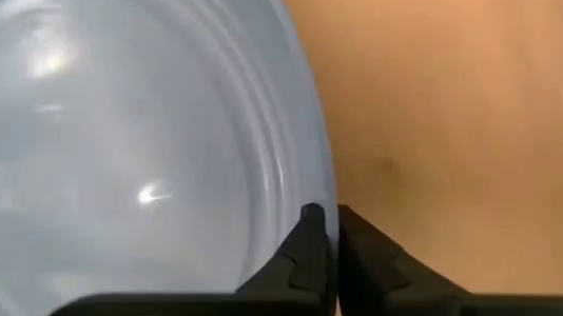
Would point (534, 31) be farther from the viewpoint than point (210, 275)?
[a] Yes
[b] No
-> b
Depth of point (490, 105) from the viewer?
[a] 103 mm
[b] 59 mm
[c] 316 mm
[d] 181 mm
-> a
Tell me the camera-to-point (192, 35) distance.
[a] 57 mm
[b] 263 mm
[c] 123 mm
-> c
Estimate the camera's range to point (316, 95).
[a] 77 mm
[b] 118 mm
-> b
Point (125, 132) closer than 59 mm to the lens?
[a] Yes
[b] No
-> b
